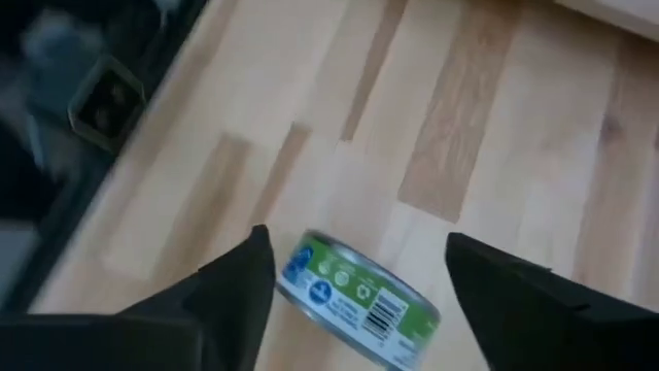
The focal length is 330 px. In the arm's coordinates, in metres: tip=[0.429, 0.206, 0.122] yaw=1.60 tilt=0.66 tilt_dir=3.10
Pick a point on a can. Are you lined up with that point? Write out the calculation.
Can: pixel (351, 295)
Going straight down, the gripper lands at: (356, 254)
Gap right in the picture ≈ -0.001 m
Gap up in the picture ≈ -0.015 m
Picture right, in the arm's axes = (cos(yaw), sin(yaw)) = (cos(1.60), sin(1.60)) = (-0.029, 1.000)
Picture up, in the arm's axes = (-sin(yaw), cos(yaw)) = (-1.000, -0.029)
Move = gap right × picture right + gap up × picture up = -0.001 × (-0.029, 1.000) + (-0.015) × (-1.000, -0.029) = (0.015, -0.001) m
Goal = tip + move = (0.429, 0.206) + (0.015, -0.001) = (0.444, 0.205) m
Length of the move = √(0.015² + (-0.001)²) = 0.015 m
Lined up (within 0.02 m)? 0.015 < 0.02, so yes
